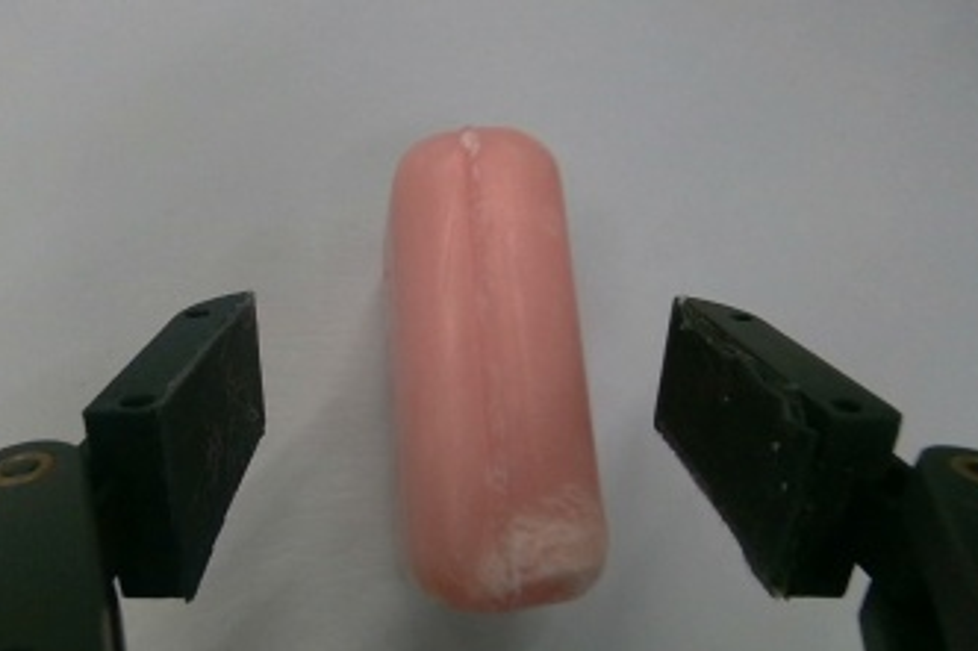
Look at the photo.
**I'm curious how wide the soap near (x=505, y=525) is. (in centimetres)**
3.0 cm.

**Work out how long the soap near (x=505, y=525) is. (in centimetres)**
7.6 cm.

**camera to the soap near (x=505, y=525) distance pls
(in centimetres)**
9.0 cm.

